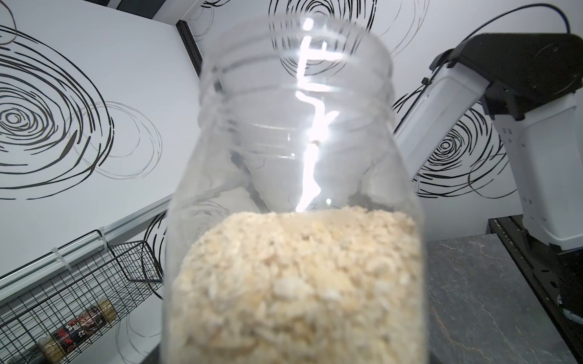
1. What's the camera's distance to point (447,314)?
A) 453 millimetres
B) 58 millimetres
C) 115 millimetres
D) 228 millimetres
A) 453 millimetres
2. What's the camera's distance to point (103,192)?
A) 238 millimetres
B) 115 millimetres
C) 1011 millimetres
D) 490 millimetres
D) 490 millimetres
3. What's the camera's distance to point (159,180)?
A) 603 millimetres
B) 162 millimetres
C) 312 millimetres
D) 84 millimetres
A) 603 millimetres
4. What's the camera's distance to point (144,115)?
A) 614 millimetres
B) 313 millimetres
A) 614 millimetres
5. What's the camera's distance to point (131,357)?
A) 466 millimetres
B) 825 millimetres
A) 466 millimetres
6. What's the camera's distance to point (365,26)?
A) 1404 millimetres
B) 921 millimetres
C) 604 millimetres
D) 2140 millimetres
C) 604 millimetres
